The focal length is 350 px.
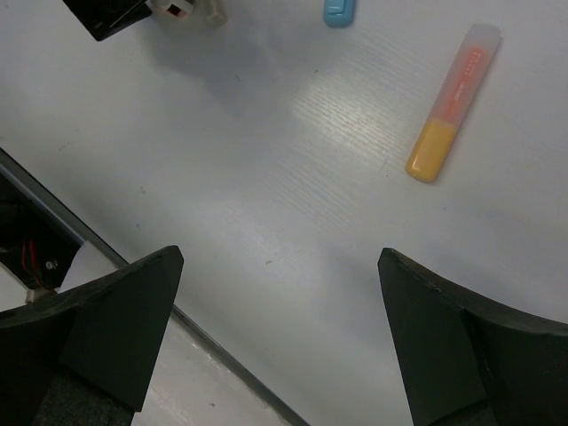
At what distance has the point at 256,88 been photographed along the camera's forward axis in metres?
0.32

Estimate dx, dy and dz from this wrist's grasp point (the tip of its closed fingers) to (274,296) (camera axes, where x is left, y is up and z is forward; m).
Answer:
(0.011, -0.064, 0.186)

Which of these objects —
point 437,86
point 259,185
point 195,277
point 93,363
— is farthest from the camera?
point 195,277

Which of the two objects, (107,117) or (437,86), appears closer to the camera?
(437,86)

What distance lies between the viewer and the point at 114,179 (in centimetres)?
39.1

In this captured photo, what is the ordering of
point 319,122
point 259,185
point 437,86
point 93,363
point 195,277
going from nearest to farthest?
point 93,363 < point 437,86 < point 319,122 < point 259,185 < point 195,277

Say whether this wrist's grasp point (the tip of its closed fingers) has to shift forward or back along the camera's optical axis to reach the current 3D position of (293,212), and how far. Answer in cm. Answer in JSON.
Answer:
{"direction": "forward", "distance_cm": 17.1}

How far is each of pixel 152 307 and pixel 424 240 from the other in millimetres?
226

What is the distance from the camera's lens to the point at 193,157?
0.35m

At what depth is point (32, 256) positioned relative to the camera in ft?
1.42

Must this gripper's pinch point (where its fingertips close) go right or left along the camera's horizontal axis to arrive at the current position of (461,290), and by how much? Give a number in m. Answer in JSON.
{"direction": "right", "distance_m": 0.053}

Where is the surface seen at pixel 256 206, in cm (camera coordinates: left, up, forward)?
(3.4, 0.4, 33.3)

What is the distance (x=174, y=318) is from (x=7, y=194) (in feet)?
0.90

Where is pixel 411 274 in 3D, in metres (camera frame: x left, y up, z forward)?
(-0.038, -0.020, 0.109)

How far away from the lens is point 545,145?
249 mm

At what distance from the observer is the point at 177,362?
14.89 inches

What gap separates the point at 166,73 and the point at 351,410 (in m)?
0.38

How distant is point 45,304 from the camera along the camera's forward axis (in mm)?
85

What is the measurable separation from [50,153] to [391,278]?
456 millimetres

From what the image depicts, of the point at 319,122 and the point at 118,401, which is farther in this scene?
the point at 319,122

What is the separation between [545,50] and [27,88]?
0.54 metres

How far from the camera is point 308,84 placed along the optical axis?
305 millimetres

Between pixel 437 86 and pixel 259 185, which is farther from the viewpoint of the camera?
pixel 259 185

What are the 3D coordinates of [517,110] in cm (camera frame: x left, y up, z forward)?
(-16.6, 7.3, 25.3)

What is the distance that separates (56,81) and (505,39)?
1.523 feet

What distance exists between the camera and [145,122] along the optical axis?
0.37 metres

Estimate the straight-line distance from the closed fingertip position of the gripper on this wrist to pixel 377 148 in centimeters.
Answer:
17.5
